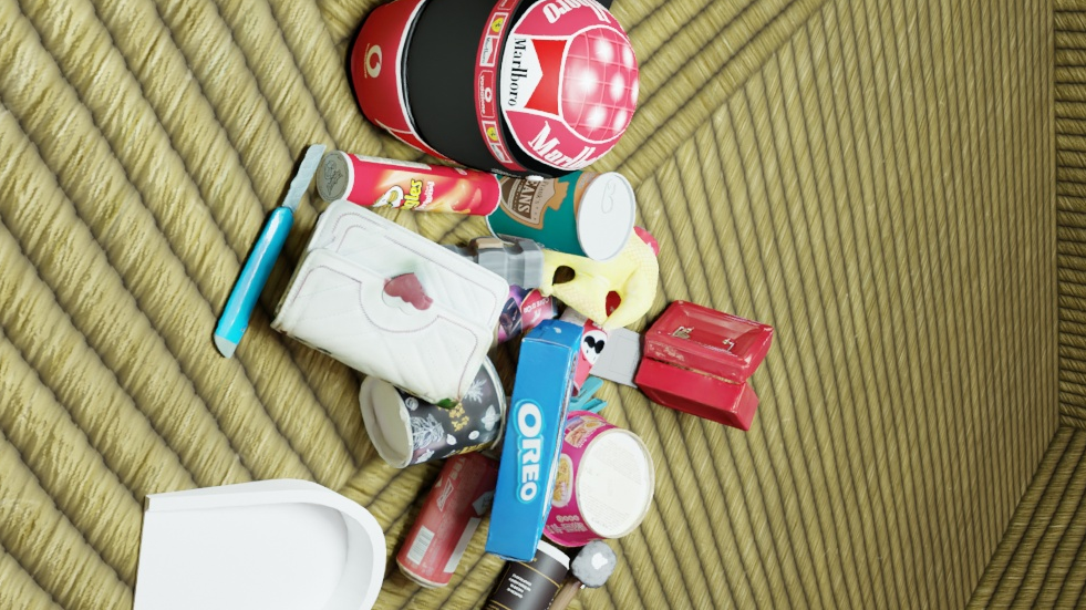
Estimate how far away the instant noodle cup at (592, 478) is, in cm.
130.4
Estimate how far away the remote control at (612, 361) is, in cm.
140.1
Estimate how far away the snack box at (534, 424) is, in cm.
114.8
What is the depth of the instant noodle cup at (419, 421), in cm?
108.5
